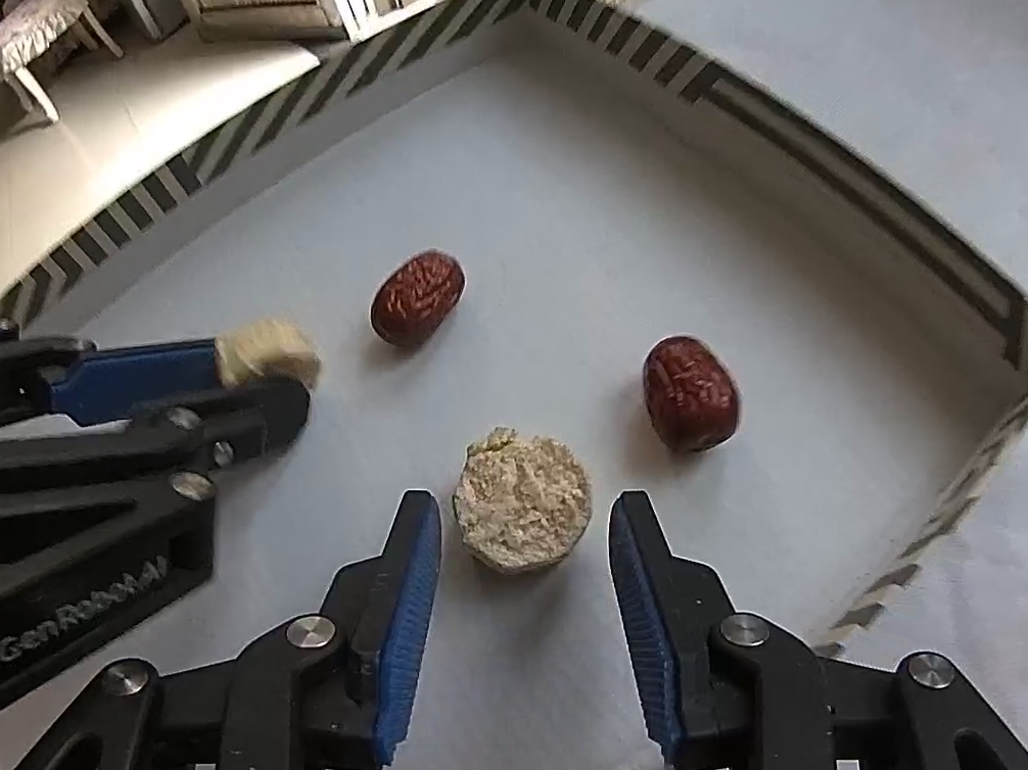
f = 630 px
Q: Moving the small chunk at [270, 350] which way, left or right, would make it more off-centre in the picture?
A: Left.
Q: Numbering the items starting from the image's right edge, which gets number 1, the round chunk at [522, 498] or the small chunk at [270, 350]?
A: The round chunk.
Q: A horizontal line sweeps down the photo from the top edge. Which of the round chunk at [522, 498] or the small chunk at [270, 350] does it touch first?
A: The small chunk.
